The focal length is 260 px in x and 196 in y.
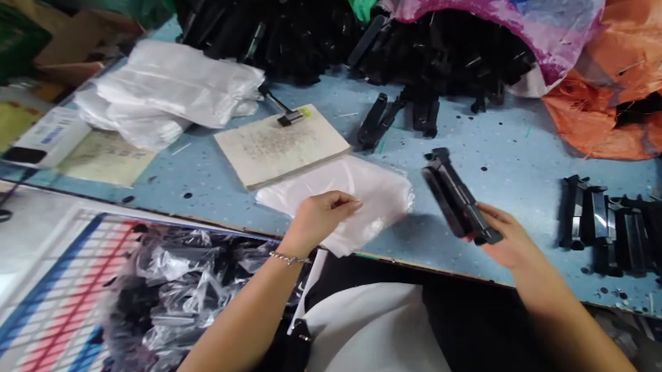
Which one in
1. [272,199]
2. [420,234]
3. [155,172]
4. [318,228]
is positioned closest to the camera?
[318,228]

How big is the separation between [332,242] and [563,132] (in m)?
0.524

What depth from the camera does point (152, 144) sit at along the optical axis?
1.762 feet

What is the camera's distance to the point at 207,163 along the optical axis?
1.753 feet

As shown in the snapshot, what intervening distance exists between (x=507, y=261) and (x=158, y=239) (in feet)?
2.961

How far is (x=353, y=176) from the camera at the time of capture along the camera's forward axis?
18.06 inches

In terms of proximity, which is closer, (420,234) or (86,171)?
(420,234)

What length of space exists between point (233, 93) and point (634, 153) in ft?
2.535

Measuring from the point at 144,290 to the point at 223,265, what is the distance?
324mm

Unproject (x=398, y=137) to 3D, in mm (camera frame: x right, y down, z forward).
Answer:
(130, -124, 489)

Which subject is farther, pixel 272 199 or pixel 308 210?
pixel 272 199

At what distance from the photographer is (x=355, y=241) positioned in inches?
16.78

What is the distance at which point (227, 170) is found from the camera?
524 mm

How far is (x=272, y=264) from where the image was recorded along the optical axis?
0.360 metres

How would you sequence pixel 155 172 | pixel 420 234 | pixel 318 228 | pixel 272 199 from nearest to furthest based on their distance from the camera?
pixel 318 228
pixel 420 234
pixel 272 199
pixel 155 172

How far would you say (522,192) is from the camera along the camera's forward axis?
420mm

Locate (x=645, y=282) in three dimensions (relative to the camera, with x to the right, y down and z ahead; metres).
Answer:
(0.500, 0.209, 0.342)

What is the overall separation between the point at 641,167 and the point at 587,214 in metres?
0.206

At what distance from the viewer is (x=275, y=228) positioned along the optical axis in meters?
0.460

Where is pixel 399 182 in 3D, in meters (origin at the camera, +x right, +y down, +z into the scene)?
(0.122, -0.007, 0.451)

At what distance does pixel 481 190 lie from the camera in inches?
16.94

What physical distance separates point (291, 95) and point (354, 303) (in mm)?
528
